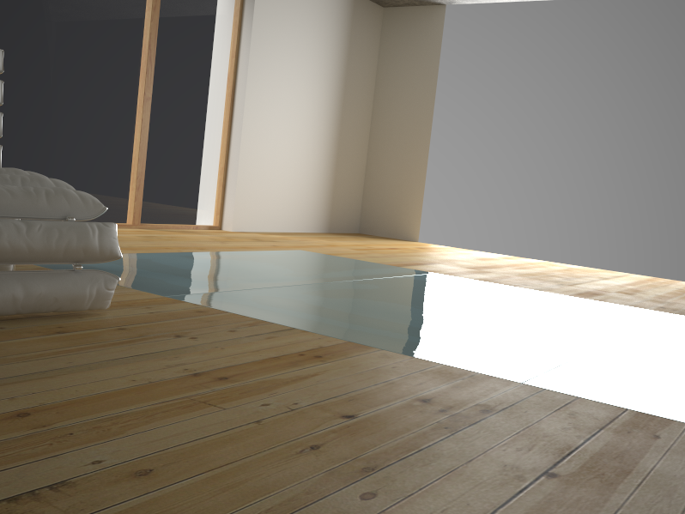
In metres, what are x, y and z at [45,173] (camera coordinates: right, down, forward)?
(-2.02, -0.57, 5.12)

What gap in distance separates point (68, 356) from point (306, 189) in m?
5.61

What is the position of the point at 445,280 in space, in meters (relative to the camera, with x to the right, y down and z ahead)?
(0.62, 0.14, 4.63)

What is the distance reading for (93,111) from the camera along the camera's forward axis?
5.37 metres

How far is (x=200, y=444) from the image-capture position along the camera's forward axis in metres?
1.41

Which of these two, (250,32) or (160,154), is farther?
(250,32)

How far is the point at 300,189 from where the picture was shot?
24.1 feet

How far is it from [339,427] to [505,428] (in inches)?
15.5

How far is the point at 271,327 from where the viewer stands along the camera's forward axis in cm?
258

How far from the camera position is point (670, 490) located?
1.46m

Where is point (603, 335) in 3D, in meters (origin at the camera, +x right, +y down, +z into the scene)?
(1.08, 0.33, 3.19)

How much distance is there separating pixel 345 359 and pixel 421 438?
26.1 inches

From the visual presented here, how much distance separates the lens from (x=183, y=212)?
627 cm

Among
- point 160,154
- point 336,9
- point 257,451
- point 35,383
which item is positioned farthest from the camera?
point 336,9

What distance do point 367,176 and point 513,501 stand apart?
709cm

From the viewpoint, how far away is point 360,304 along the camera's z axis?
3.31m

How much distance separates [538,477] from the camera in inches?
56.8

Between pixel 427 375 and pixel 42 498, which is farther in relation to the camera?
pixel 427 375

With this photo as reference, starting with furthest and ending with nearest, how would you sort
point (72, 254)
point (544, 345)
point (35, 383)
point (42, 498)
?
point (544, 345) → point (72, 254) → point (35, 383) → point (42, 498)

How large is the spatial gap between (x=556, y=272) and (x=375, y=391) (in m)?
4.49

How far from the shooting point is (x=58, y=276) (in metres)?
2.32

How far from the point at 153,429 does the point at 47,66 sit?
166 inches

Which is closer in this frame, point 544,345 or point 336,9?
point 544,345
